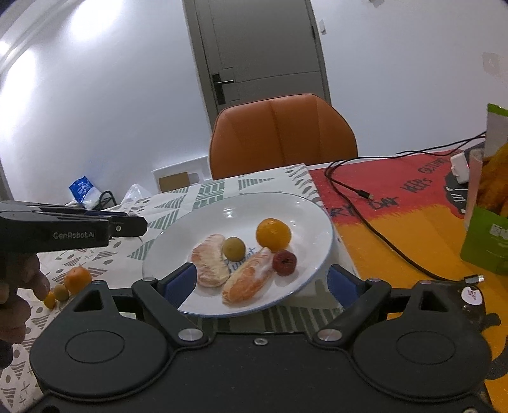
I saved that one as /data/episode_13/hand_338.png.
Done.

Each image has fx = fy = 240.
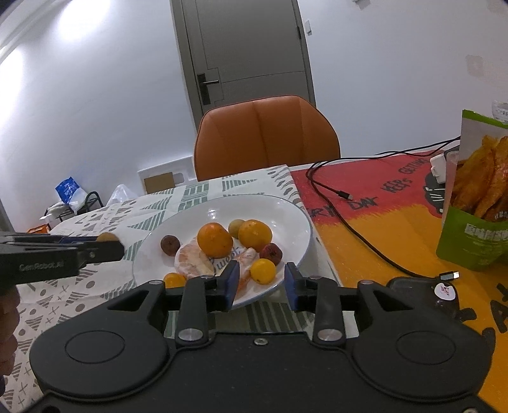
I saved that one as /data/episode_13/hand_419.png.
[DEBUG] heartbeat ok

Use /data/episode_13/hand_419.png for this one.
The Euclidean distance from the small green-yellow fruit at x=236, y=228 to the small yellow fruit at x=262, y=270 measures 9 centimetres.
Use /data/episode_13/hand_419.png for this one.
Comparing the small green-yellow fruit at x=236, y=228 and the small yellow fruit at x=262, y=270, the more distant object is the small green-yellow fruit.
